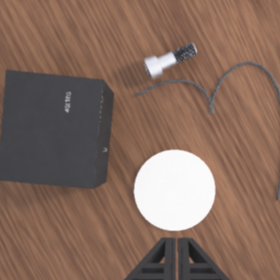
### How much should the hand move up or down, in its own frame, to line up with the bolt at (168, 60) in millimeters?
Around 47 millimeters up, I think.

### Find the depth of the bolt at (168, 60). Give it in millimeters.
Roughly 325 millimeters from the viewpoint.

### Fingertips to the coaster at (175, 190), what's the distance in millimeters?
roughly 231 millimeters

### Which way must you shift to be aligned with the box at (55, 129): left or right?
The answer is left.

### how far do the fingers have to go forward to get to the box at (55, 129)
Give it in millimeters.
173 millimeters.

